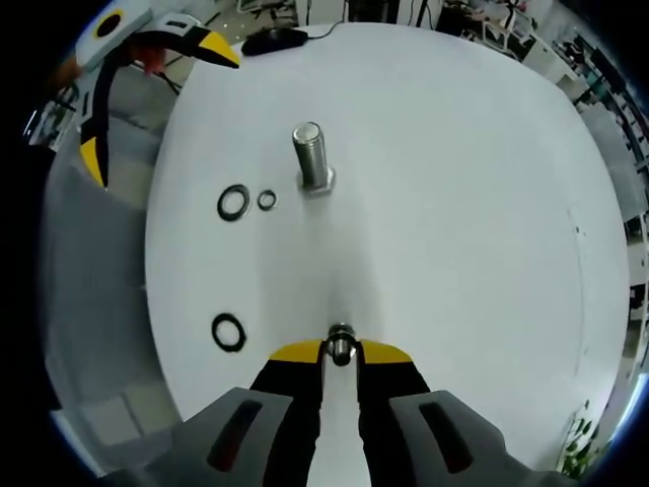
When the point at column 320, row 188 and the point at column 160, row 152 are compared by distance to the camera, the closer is the point at column 320, row 188.
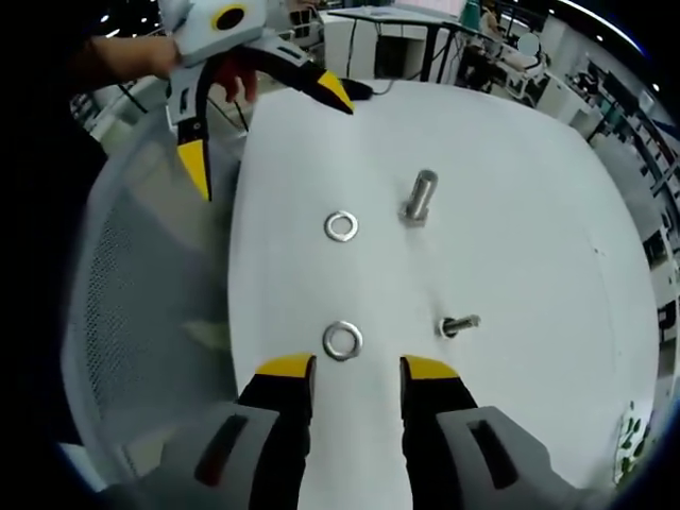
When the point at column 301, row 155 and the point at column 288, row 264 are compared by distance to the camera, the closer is the point at column 288, row 264.
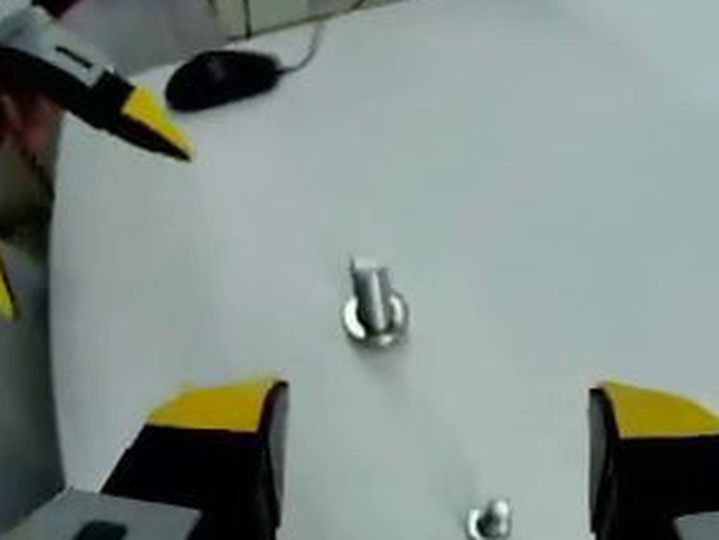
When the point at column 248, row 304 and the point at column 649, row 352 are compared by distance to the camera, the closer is the point at column 649, row 352.
